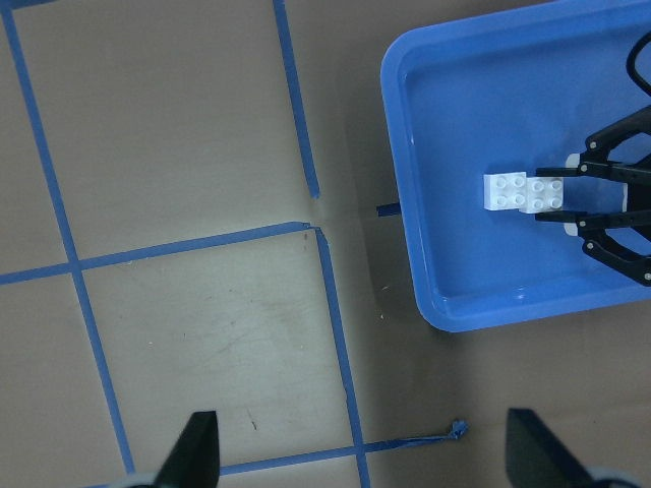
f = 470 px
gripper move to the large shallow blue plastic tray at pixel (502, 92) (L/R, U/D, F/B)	right 14.2 centimeters, up 16.5 centimeters and forward 28.3 centimeters
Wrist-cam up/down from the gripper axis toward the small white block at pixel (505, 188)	up
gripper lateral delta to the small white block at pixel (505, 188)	right 14.2 centimeters
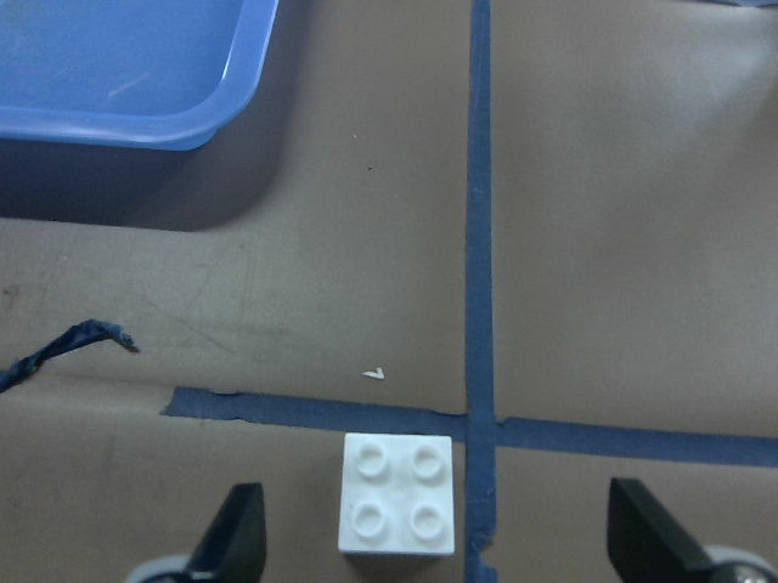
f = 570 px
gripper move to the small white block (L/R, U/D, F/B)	left 1.0 centimeters, up 0.5 centimeters and forward 0.0 centimeters
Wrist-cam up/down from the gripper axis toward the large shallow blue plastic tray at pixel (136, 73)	up
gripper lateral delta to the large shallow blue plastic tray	left 12.8 centimeters
